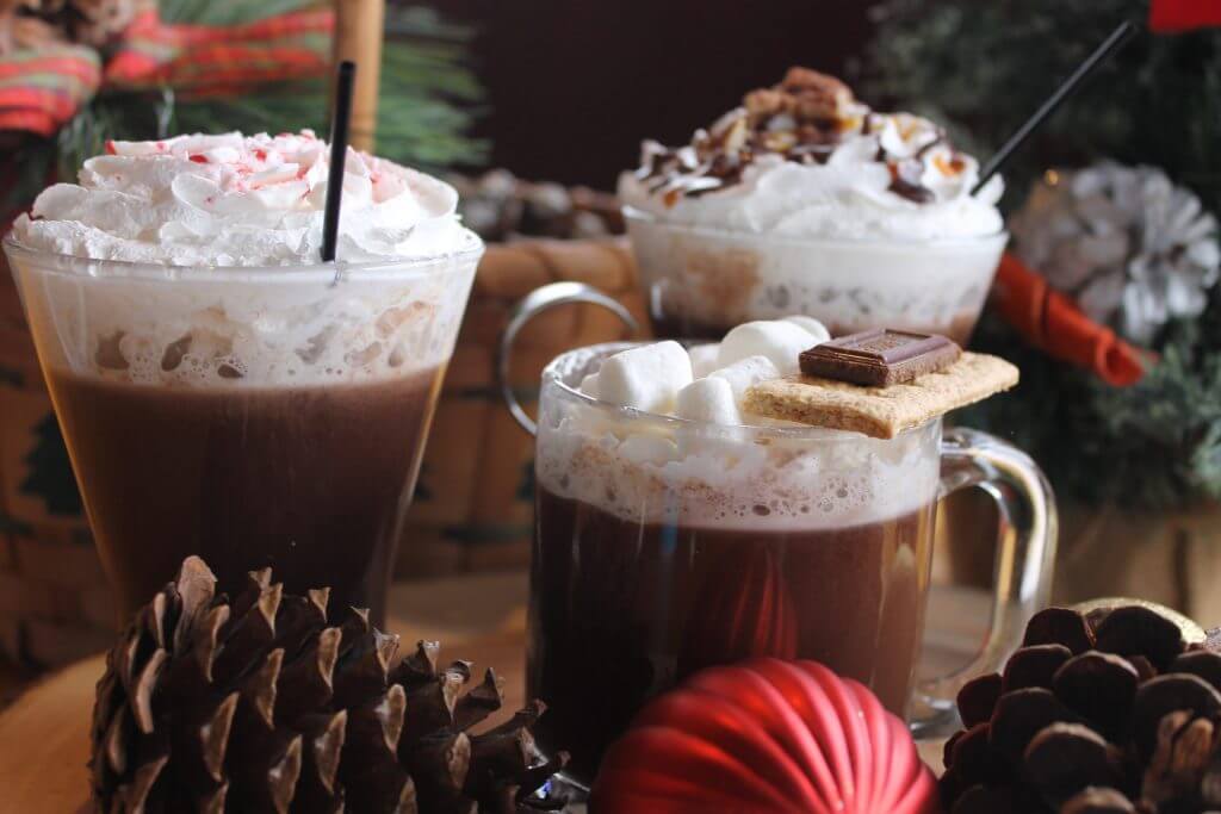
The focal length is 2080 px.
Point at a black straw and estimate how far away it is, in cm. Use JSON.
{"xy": [338, 155], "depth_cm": 45.3}
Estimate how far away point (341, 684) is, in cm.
41.9
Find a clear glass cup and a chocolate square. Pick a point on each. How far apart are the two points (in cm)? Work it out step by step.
Clear glass cup: at (748, 552), depth ≈ 45.1 cm
Chocolate square: at (880, 358), depth ≈ 45.1 cm
Difference across the image ≈ 5.1 cm
Depth difference = 45.1 - 45.1 = 0.0 cm
Distance = √(difference across the image² + depth difference²) = √(5.1² + 0.0²) = 5.1 cm
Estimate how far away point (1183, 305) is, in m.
0.673
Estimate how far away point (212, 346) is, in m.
0.465
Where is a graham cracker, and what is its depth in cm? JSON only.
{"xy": [881, 399], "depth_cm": 44.0}
